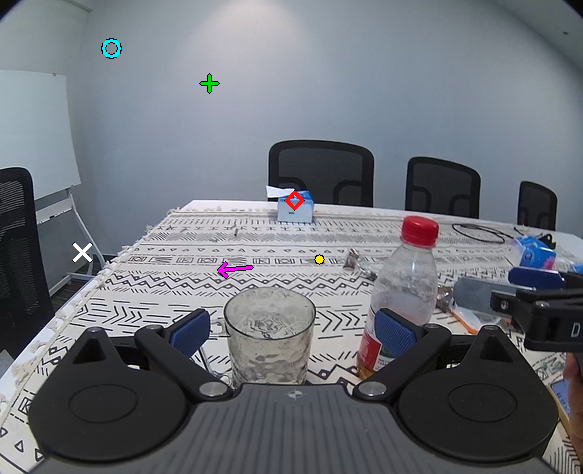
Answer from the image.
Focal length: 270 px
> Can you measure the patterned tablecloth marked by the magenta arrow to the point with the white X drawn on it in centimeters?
distance from the patterned tablecloth marked by the magenta arrow to the point with the white X drawn on it is roughly 184.5 centimetres
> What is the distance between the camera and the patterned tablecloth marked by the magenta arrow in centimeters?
The distance between the lens and the patterned tablecloth marked by the magenta arrow is 50.1 centimetres.
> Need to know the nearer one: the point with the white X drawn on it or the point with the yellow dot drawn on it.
Of the point with the white X drawn on it and the point with the yellow dot drawn on it, nearest the camera position is the point with the yellow dot drawn on it.
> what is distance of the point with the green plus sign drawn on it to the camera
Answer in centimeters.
The distance between the lens and the point with the green plus sign drawn on it is 162.1 centimetres.
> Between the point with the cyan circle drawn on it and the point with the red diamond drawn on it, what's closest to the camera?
Comparing the point with the cyan circle drawn on it and the point with the red diamond drawn on it, the smaller distance from the camera belongs to the point with the red diamond drawn on it.
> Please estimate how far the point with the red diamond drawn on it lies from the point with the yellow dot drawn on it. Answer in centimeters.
The estimated distance from the point with the yellow dot drawn on it to the point with the red diamond drawn on it is 27.0 centimetres.
